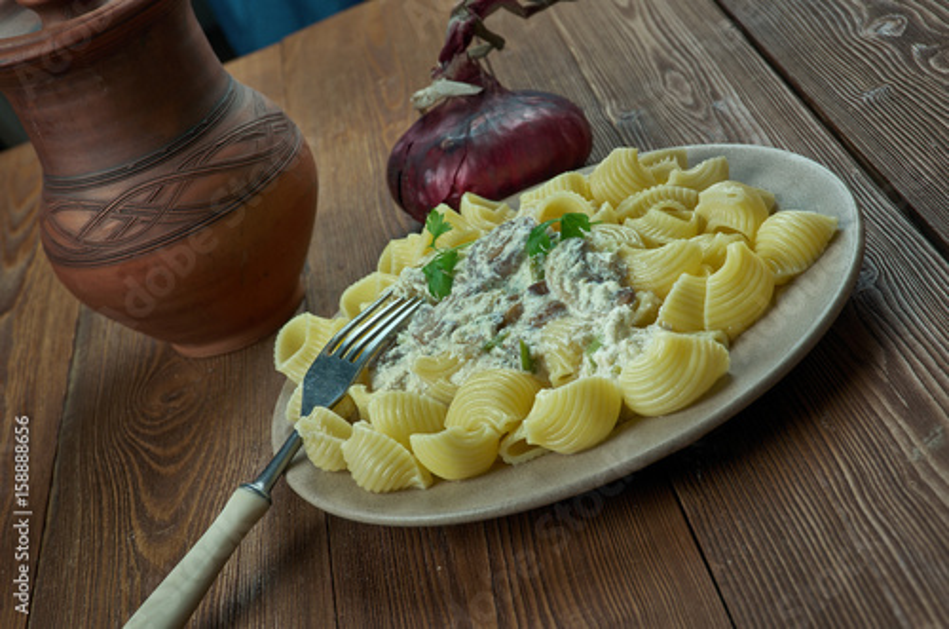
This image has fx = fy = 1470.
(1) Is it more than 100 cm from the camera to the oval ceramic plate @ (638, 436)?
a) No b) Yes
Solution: a
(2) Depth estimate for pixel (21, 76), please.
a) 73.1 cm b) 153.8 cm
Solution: a
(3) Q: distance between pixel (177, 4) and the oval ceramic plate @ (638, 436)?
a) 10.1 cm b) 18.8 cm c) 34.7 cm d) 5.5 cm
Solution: c
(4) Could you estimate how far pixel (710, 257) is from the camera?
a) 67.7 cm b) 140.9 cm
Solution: a
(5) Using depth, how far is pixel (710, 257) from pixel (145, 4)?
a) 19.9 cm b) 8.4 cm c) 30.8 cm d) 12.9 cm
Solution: c
